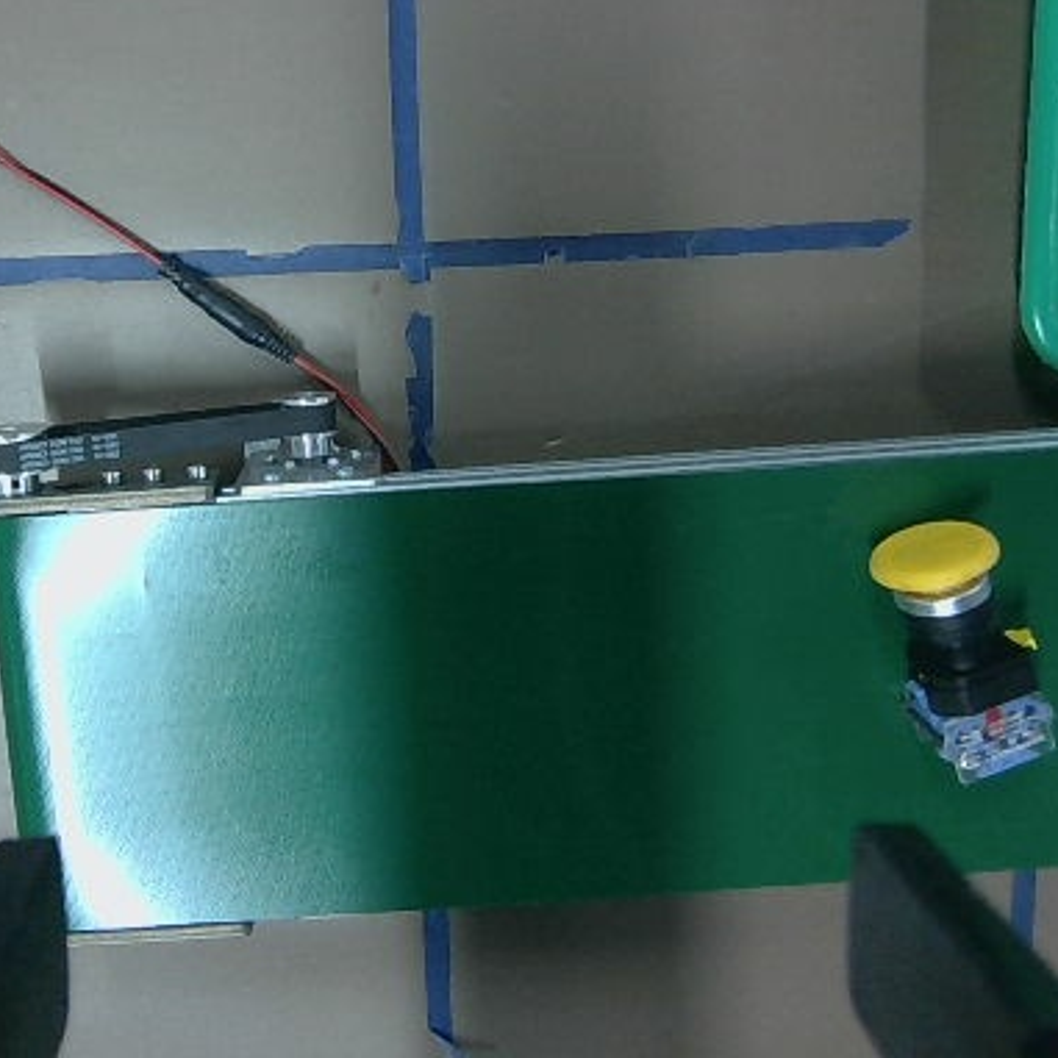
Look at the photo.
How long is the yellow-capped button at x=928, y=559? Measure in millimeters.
39
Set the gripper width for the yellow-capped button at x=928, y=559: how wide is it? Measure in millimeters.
25
